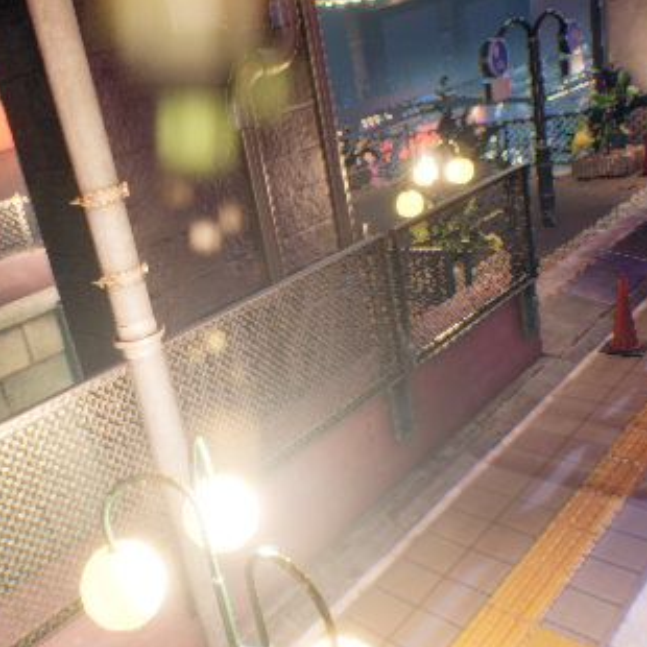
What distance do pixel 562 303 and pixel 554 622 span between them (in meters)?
5.05

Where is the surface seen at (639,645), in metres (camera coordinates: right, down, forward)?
(1.76, 1.85, 4.31)

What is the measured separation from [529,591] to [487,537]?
0.58m

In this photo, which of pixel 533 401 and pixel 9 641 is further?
pixel 533 401

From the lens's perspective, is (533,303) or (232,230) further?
(533,303)

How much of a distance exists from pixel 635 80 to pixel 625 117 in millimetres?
810

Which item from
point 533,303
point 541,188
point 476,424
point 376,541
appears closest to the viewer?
point 376,541

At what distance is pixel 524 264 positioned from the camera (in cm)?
705

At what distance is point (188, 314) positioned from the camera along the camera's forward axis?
5.92 metres

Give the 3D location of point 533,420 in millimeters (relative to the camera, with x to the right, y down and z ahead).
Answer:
(1892, 896, 6760)

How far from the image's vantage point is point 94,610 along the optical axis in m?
2.13

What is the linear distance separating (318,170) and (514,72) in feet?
124

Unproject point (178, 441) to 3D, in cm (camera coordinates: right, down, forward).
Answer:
(-84, 66, 371)

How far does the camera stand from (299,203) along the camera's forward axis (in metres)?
6.88

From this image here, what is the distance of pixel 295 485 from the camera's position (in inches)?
196

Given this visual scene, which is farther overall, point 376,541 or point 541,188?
point 541,188

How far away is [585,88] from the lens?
56.5 meters

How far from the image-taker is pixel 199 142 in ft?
19.0

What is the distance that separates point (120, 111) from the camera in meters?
5.16

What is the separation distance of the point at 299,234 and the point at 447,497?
2886mm

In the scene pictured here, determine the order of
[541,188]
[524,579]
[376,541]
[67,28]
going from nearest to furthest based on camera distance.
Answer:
[67,28]
[524,579]
[376,541]
[541,188]

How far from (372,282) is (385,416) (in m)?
1.15

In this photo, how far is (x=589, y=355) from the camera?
25.7 ft
